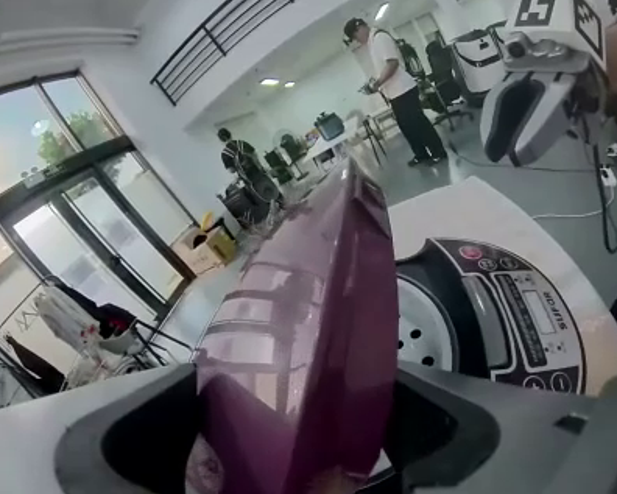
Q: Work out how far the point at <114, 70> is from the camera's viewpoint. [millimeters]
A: Roughly 3028 mm from the viewpoint.
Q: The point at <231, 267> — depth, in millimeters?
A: The depth is 3285 mm.
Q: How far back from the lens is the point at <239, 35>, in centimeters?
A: 329.4 cm, roughly.
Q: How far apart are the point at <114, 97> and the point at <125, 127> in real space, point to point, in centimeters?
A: About 61.4 cm apart.
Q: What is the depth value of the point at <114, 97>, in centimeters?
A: 298.2 cm from the camera.
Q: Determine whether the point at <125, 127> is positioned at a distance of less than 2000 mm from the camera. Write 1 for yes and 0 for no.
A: 0
